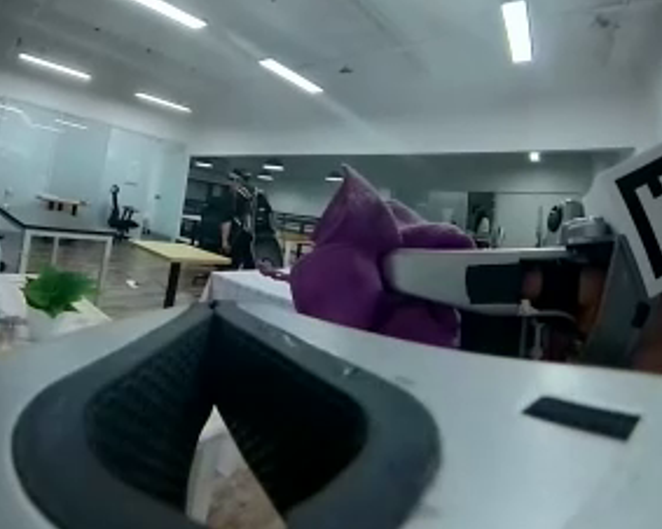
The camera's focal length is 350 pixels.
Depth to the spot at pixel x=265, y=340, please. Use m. The depth is 0.096 meters.
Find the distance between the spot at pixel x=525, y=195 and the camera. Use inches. Estimated at 215.1 inches.
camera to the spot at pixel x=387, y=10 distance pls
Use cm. The camera is 323.7 centimeters from the spot at pixel x=387, y=10.
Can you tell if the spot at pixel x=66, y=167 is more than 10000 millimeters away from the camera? No.
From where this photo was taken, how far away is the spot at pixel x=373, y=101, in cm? Depth: 510.1 centimeters.
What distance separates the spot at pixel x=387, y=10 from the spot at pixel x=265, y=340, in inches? Around 163.4 inches, point to point.
